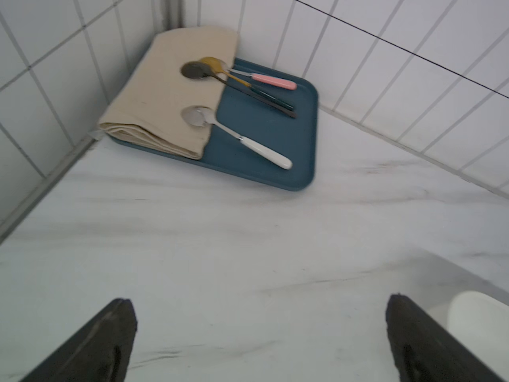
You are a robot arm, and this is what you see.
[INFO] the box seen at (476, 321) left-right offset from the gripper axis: right: 0.286 m
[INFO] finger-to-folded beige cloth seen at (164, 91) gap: 0.366 m
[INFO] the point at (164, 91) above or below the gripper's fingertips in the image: above
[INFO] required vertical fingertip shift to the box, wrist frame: down: 0.238 m
